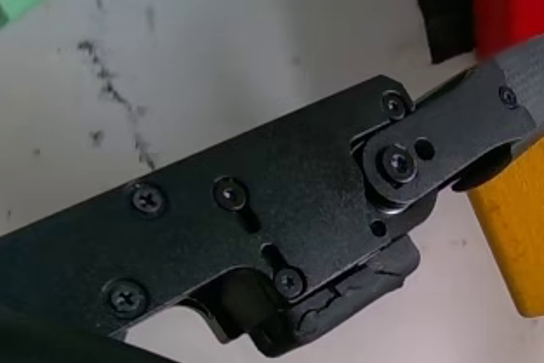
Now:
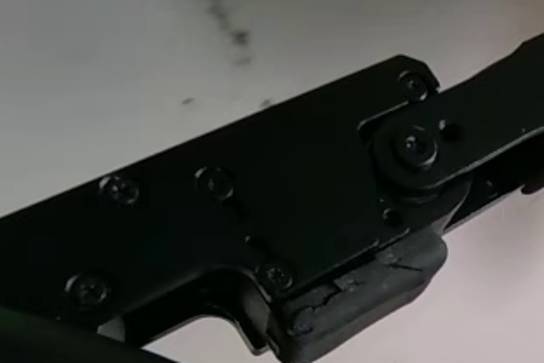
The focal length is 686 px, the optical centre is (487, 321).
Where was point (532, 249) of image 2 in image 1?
out of view
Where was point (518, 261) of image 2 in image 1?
out of view
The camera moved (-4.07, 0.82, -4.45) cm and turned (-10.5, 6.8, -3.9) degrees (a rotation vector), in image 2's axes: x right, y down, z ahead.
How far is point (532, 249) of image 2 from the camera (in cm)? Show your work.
In image 1: out of view, so can't triangulate
Depth: about 38.8 cm
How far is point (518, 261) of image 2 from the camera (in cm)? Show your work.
In image 1: out of view, so can't triangulate
Depth: about 39.2 cm
